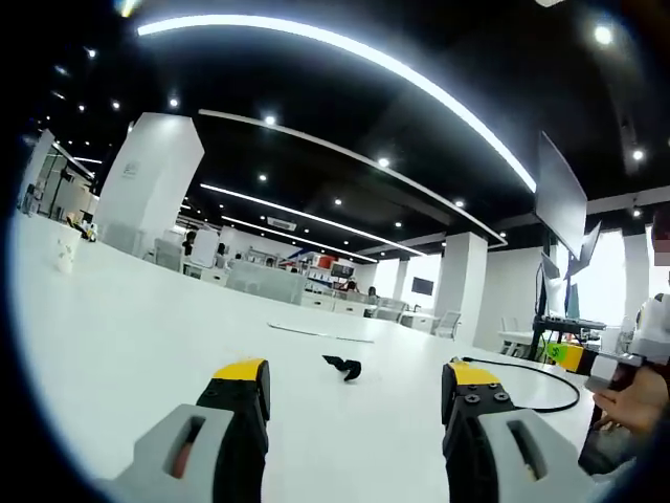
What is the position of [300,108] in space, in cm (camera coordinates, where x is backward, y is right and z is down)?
(-230.3, -66.3, -190.7)

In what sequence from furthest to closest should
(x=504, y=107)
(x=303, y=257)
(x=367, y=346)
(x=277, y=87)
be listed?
(x=303, y=257)
(x=277, y=87)
(x=504, y=107)
(x=367, y=346)

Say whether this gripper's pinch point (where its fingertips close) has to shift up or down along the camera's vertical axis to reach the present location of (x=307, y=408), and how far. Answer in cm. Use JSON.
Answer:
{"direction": "down", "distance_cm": 10.0}

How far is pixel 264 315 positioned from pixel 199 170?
5108 mm

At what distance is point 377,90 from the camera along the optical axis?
188.5cm

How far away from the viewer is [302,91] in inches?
79.60

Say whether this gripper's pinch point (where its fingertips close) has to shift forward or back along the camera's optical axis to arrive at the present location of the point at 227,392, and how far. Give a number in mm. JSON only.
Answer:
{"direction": "back", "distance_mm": 59}

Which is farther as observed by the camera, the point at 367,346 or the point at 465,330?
the point at 465,330

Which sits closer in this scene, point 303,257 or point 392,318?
point 392,318

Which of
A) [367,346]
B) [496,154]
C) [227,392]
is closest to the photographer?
[227,392]

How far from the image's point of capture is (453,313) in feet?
10.653

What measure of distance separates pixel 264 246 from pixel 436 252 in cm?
444.5

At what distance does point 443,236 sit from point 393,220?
1.380m

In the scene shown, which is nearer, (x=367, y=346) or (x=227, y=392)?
(x=227, y=392)

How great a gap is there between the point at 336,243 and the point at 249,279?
432.6 cm

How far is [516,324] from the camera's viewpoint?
216.1 cm

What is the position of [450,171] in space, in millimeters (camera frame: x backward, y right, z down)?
(-2938, 1484, -1308)

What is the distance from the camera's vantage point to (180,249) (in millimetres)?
1896

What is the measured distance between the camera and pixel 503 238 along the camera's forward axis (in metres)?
4.216

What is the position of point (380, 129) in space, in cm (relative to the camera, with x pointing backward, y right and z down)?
(-249.8, 35.8, -165.5)

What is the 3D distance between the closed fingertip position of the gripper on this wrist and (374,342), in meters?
0.522

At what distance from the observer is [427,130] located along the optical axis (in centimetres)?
231.0

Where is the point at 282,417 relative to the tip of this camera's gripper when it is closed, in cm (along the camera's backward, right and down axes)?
(-2.6, -6.0, 9.1)

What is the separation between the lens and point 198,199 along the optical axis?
4562 mm

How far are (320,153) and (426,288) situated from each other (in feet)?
11.814

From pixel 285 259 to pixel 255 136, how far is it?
2983mm

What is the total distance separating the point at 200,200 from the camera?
15.115ft
